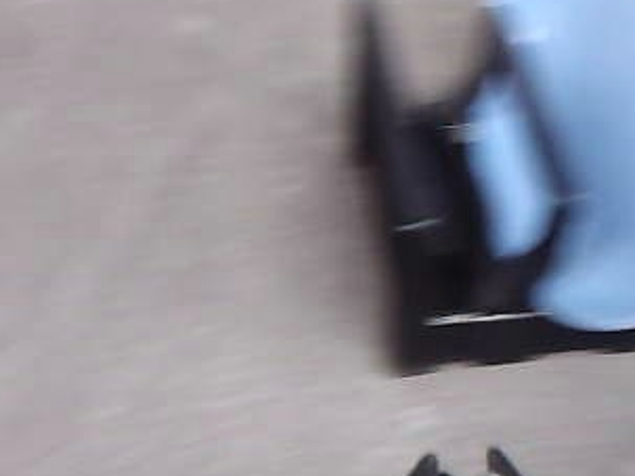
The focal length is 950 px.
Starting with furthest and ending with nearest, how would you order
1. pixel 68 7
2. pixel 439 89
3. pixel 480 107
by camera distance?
pixel 68 7 → pixel 439 89 → pixel 480 107

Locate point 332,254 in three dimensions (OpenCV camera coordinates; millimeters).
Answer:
(6, 7, 377)

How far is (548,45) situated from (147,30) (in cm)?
19.3

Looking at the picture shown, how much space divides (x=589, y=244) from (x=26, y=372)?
0.656 ft

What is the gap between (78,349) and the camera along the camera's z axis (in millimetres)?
349

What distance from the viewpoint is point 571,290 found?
12.79 inches

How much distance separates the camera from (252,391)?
337 mm

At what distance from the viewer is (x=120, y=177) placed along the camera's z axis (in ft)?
1.326

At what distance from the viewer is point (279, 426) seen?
327 mm

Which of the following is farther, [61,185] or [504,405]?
[61,185]

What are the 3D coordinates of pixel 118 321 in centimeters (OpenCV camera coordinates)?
(-7.0, 3.0, 35.6)

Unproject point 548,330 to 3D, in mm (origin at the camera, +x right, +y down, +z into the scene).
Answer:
(82, 33, 332)

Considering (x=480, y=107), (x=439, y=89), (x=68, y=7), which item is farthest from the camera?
(x=68, y=7)

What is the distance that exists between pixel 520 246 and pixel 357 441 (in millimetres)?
93

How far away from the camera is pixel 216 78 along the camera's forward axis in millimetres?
445

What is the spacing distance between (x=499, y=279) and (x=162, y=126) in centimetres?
17.1

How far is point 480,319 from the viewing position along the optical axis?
328mm

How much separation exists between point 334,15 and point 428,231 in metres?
0.223

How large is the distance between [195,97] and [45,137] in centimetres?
6.4

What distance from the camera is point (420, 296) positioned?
309mm

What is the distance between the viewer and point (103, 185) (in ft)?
1.314

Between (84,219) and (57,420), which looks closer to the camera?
(57,420)

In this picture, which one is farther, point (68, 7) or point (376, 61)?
point (68, 7)
